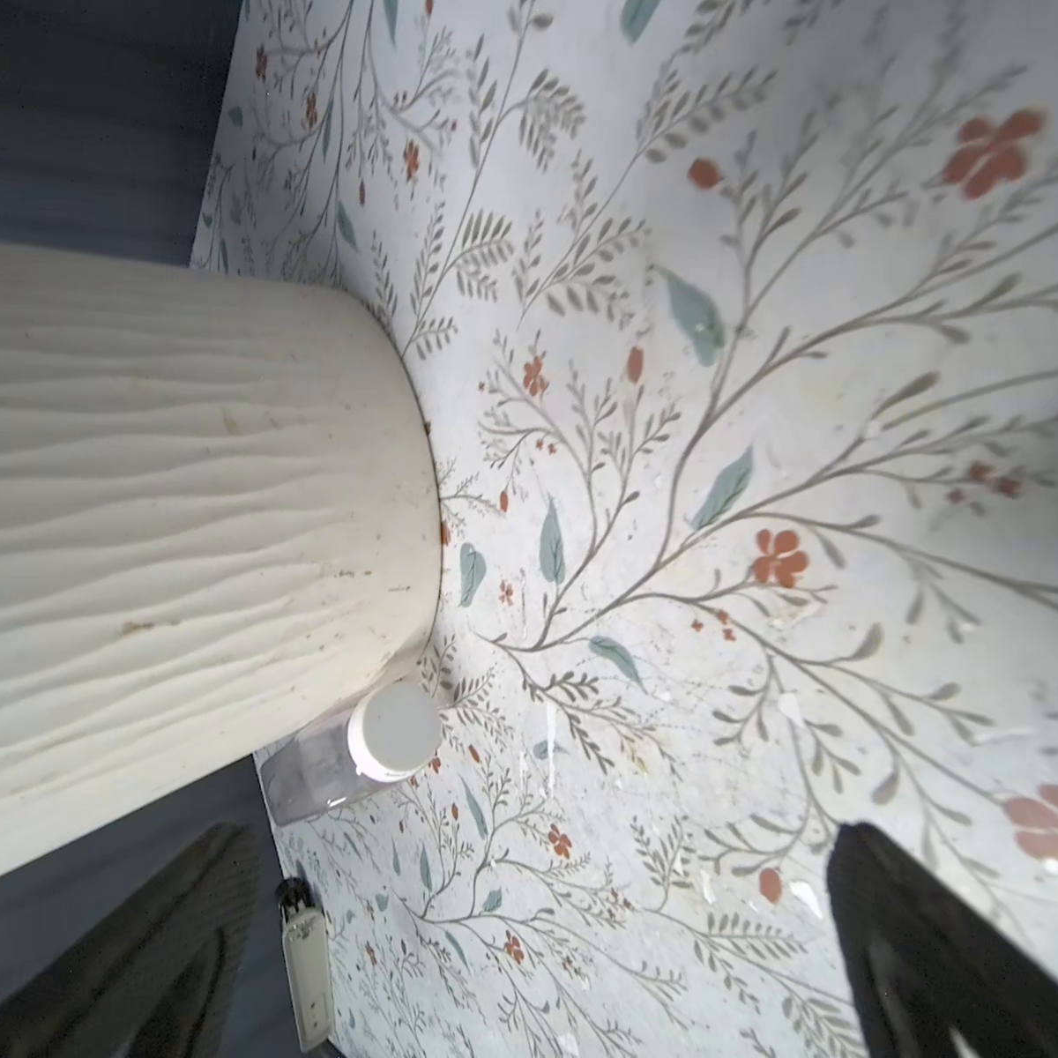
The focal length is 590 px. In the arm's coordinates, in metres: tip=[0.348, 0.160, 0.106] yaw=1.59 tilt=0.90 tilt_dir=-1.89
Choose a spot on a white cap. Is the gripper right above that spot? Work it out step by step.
White cap: pixel (395, 718)
Going straight down, the gripper lands at: (814, 672)
Offset right in the image: about -0.171 m
Offset up in the image: about -0.071 m
Image right, in the arm's axes = (cos(yaw), sin(yaw)) = (cos(1.59), sin(1.59)) = (-0.019, 1.000)
Image up, in the arm's axes = (-sin(yaw), cos(yaw)) = (-1.000, -0.019)
Move = offset right * image right + offset up * image up = -0.171 * (-0.019, 1.000) + (-0.071) * (-1.000, -0.019) = (0.074, -0.170) m
Target = tip + move = (0.348, 0.160) + (0.074, -0.170) = (0.422, -0.010) m
Distance to move = sqrt(0.074^2 + (-0.170)^2) = 0.185 m
Lined up (within 0.02 m)? 0.185 >= 0.02, so no
